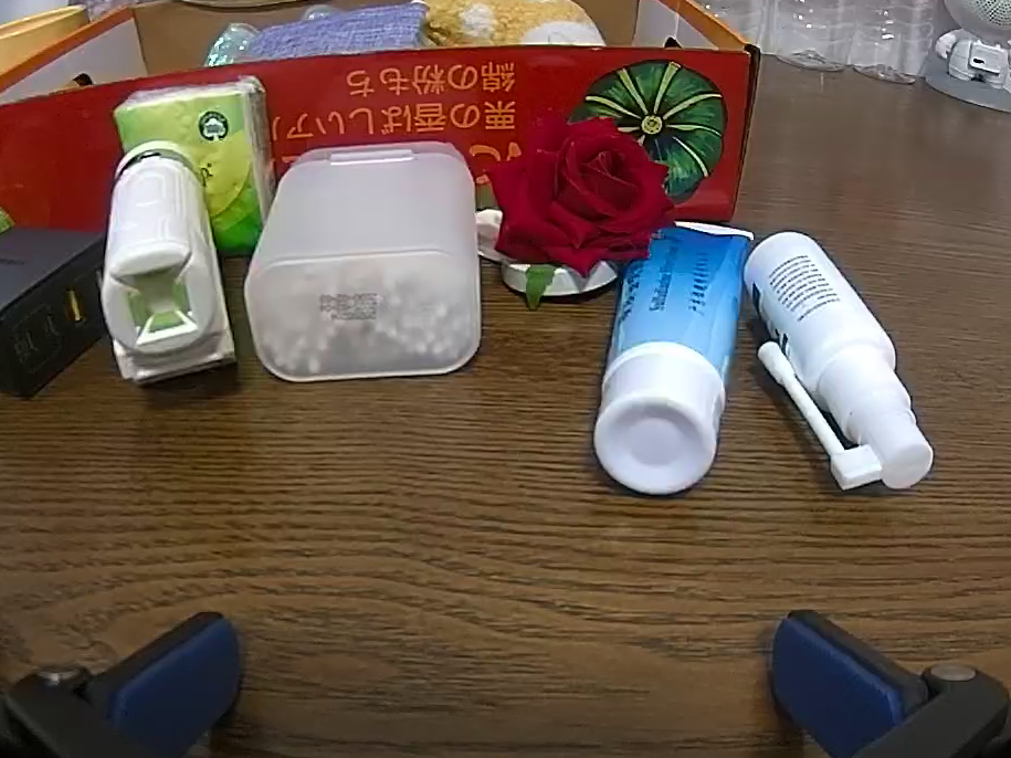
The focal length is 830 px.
Should the red cardboard box at pixel (32, 141) go left or right if it is to be horizontally centred in this photo? right
The gripper's maximum opening is 2 cm. Is the red rose too wide to go between the fingers? yes
Which side of the red cardboard box at pixel (32, 141) is the red rose on in the image, left or right? right
